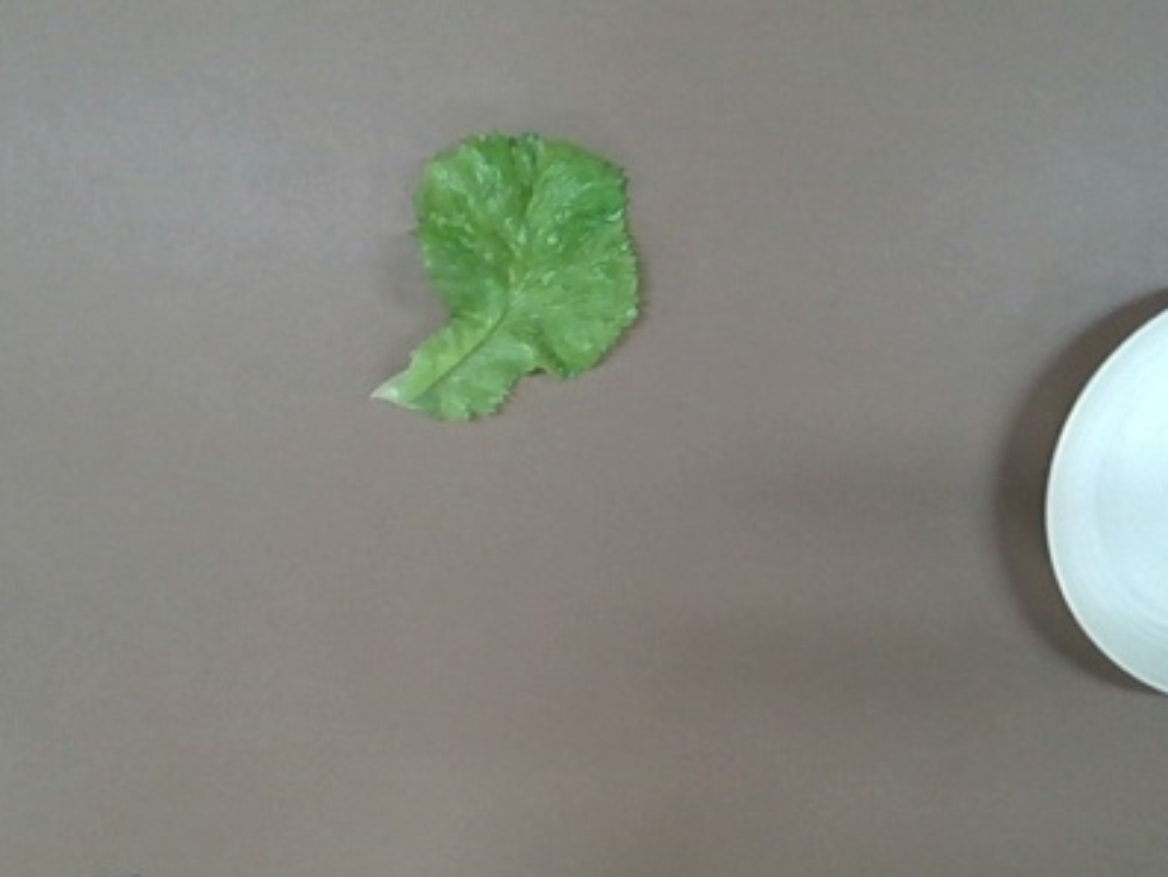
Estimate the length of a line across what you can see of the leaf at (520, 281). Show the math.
True span ~ 14.1 cm
Edges: (494, 411), (549, 143)
Span in pixels = sqrt((549 - 494)**2 + (411 - 143)**2) = 274 px
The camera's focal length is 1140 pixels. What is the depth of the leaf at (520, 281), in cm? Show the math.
Depth = focal length * true span / span in pixels = 1140 * 14.1 / 274 = 58.7 cm
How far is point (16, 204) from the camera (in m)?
0.605
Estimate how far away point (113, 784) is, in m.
0.665
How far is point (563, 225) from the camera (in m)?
0.589
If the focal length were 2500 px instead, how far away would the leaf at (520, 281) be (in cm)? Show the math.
Depth = focal length * true span / span in pixels = 2500 * 14.1 / 274 = 128.6 cm
